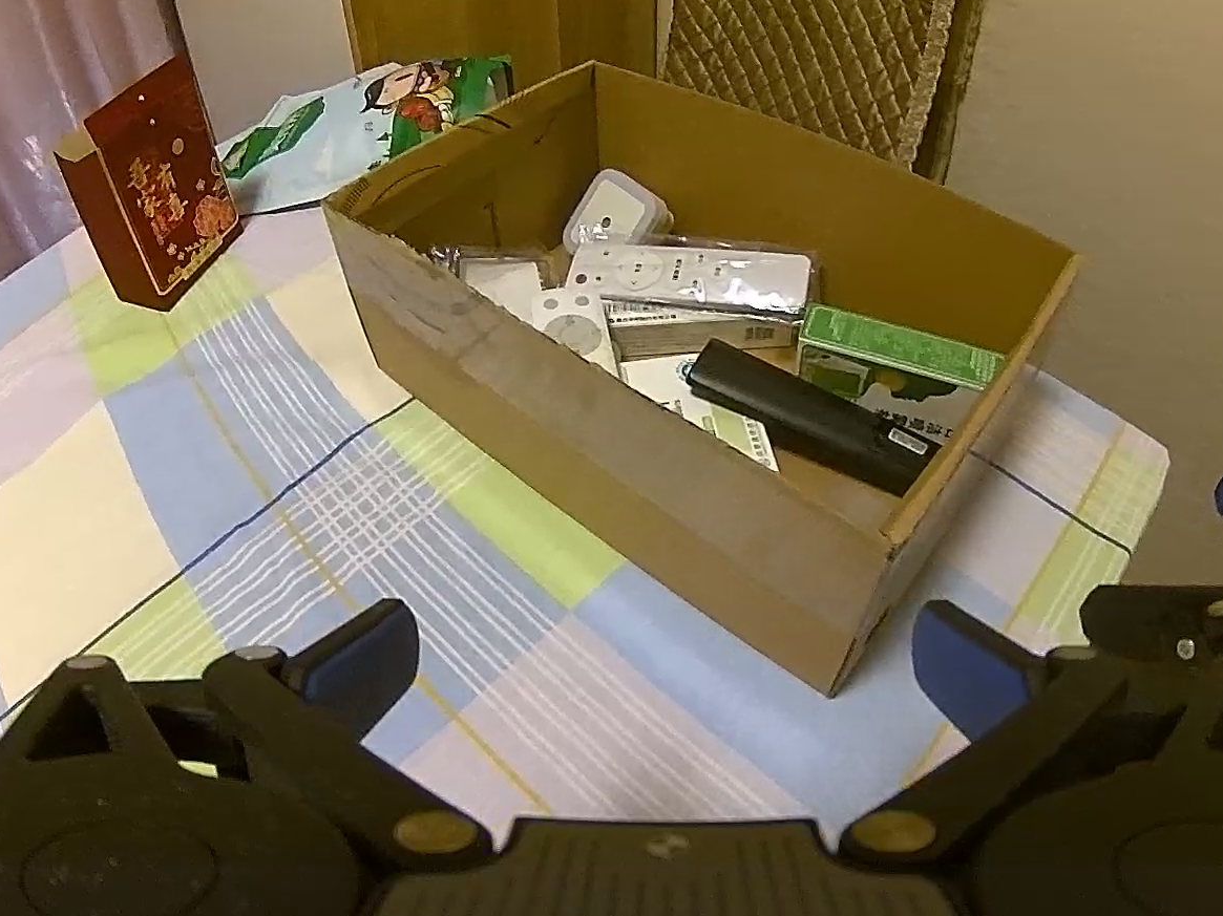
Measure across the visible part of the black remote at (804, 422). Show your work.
Real size ~ 3.7 cm
Endpoints: (792, 451), (819, 388)
Apparent size = sqrt((819 - 792)**2 + (451 - 388)**2) = 69 px
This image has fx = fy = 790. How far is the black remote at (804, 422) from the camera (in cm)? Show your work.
Distance from the camera = focal length * real size / apparent size = 790 * 3.7 / 69 = 42.4 cm
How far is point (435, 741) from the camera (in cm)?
31.9
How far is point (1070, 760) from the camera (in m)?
0.069
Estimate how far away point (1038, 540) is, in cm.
38.5
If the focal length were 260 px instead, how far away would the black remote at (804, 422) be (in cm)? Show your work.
Distance from the camera = focal length * real size / apparent size = 260 * 3.7 / 69 = 13.9 cm
